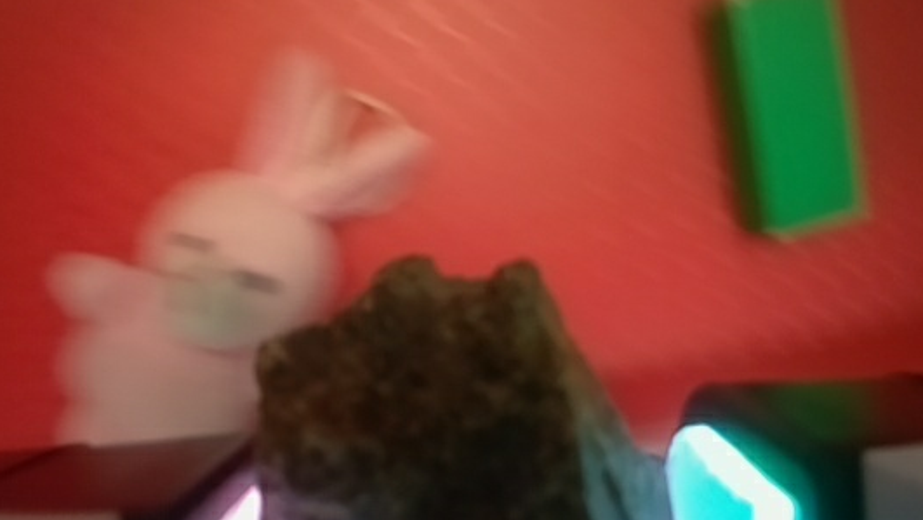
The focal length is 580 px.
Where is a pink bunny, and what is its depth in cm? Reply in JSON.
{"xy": [237, 253], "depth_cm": 11.5}
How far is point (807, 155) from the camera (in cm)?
14.7
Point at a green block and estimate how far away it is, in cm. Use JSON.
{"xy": [779, 44], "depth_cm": 14.0}
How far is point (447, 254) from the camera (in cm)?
15.1
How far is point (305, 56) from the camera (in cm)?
12.6
